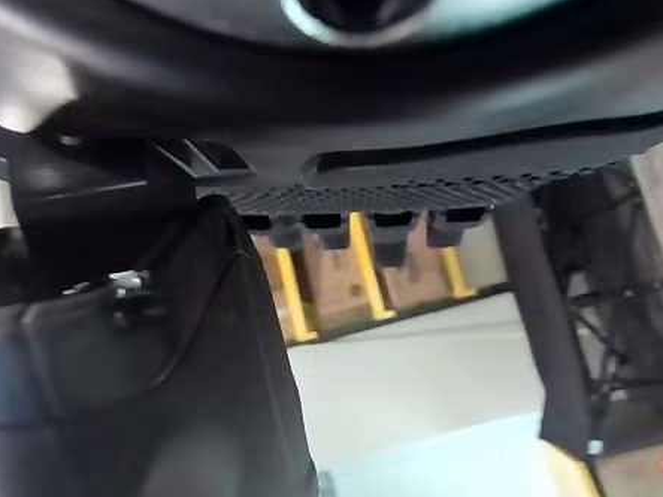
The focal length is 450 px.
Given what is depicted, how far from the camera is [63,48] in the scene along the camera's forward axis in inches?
1.97

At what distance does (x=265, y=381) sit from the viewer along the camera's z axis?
0.239ft

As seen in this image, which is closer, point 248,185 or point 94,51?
point 94,51

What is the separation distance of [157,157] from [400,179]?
0.121 feet

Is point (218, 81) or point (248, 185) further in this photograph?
point (248, 185)

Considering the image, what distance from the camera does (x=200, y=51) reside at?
0.052 metres

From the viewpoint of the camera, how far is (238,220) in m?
0.075

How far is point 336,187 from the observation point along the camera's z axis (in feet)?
0.248

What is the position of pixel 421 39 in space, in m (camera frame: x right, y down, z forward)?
(0.010, -0.023, 0.053)

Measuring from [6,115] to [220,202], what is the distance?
0.096 feet

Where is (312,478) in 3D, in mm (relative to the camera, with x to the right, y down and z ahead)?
(-4, 48, 91)

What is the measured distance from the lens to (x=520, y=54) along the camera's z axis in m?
0.052

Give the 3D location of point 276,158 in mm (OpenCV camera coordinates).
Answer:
(-8, -12, 63)

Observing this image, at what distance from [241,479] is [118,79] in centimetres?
5.6

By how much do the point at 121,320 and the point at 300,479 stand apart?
0.054 meters

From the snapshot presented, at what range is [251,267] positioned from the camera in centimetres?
7.4

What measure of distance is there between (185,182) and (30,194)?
0.063 feet

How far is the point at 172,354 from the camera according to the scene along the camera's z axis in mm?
54

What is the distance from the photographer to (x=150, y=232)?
0.061 meters

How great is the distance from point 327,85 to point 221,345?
3.7cm
